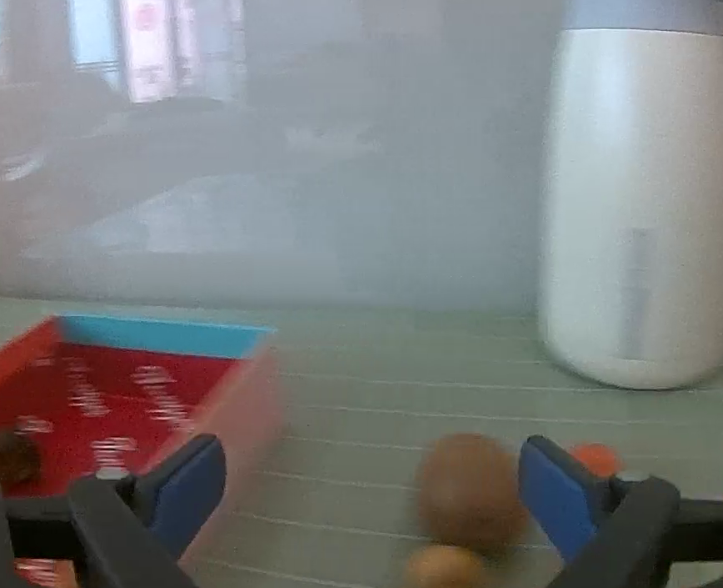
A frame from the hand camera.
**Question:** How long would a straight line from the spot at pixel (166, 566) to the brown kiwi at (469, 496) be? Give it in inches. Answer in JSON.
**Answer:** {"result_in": 7}

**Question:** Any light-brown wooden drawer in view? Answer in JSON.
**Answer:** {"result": false}

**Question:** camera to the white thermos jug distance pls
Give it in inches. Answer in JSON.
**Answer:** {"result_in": 12}

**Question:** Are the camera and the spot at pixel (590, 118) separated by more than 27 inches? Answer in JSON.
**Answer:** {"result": false}

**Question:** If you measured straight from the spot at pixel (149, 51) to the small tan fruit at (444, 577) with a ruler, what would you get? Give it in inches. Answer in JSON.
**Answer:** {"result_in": 19}

